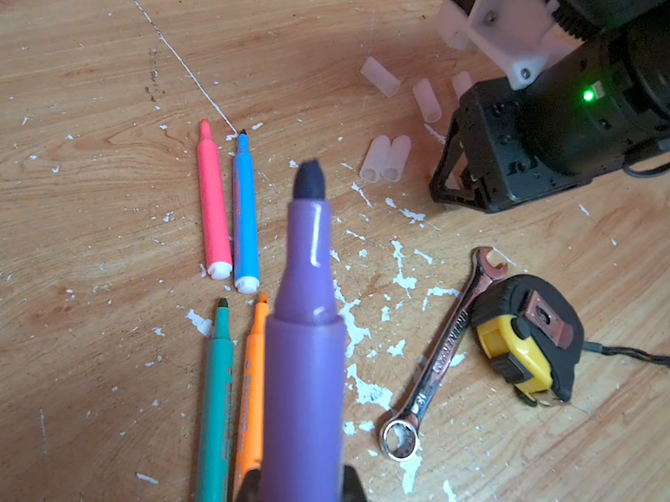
Using depth, how far is the pink pen at <213, 205> from the purple pen at <305, 364>?
Options: 398 mm | 211 mm
211 mm

The pink pen at <213, 205> is less than 300 mm from camera, true?
Options: Yes | No
Yes

the depth at the spot at <12, 215>?
Options: 377 mm | 624 mm | 228 mm
228 mm

Kindly provide the distance between the tape measure at <525, 339> and the spot at <355, 105>.
Options: 51 mm | 107 mm | 222 mm
222 mm

If I'm looking through this camera, how far away is the wrench at <439, 352>?
Options: 258 mm | 122 mm | 549 mm
258 mm

